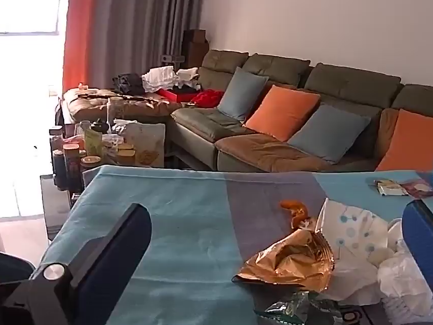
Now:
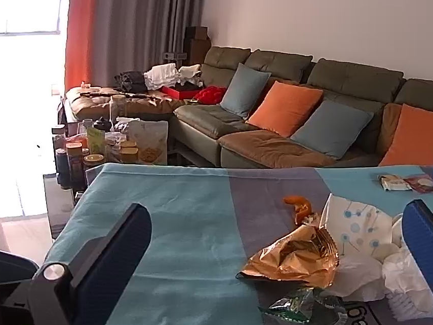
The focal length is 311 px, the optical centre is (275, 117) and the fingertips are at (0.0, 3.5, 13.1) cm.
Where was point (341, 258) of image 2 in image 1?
[336, 262]
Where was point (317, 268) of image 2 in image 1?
[312, 272]
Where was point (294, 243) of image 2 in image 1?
[290, 247]
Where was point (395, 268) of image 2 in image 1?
[391, 272]
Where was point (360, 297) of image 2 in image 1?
[356, 301]
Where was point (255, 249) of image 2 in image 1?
[251, 252]
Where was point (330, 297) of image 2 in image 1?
[325, 301]
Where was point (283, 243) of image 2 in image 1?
[279, 247]
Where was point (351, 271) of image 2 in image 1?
[347, 275]
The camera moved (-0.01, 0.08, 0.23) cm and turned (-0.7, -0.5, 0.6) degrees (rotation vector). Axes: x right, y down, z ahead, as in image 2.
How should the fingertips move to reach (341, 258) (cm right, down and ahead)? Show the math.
In image 1: (336, 262)
Lens distortion: too large to triangulate
Depth ~ 26.0 cm
Right of the camera ~ 6.0 cm
Down from the camera ~ 12.9 cm
From the fingertips = (right, down, depth) - fingertips = (6.0, 12.9, 26.0) - (0.0, 3.5, 13.1) = (6.0, 9.4, 12.9) cm
Between the fingers? no
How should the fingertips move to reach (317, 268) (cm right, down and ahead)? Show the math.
In image 1: (312, 272)
Lens distortion: too large to triangulate
Depth ~ 25.8 cm
Right of the camera ~ 3.8 cm
Down from the camera ~ 13.7 cm
From the fingertips = (right, down, depth) - fingertips = (3.8, 13.7, 25.8) - (0.0, 3.5, 13.1) = (3.8, 10.2, 12.7) cm
Between the fingers? no
